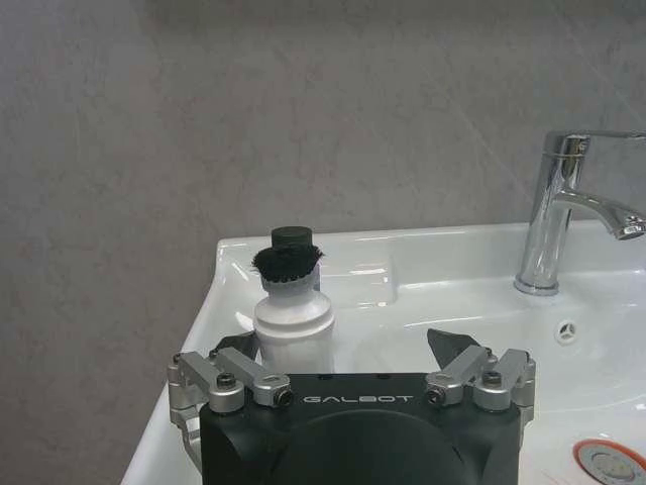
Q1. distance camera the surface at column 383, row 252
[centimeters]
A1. The distance between the lens and the surface at column 383, row 252 is 50.6 centimeters.

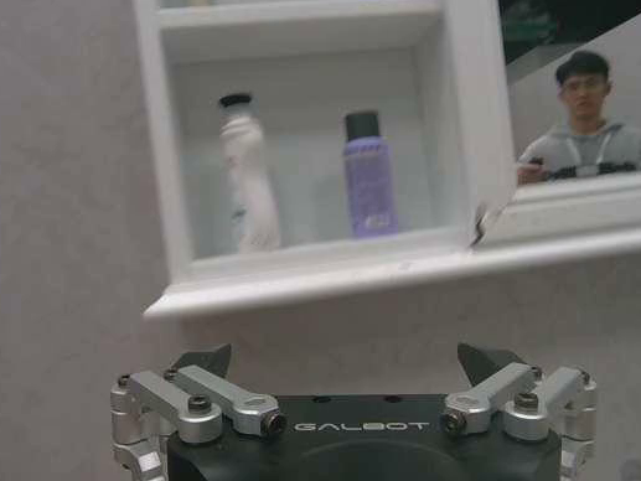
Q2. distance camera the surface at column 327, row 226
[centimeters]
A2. The distance between the lens and the surface at column 327, row 226 is 55.3 centimeters.

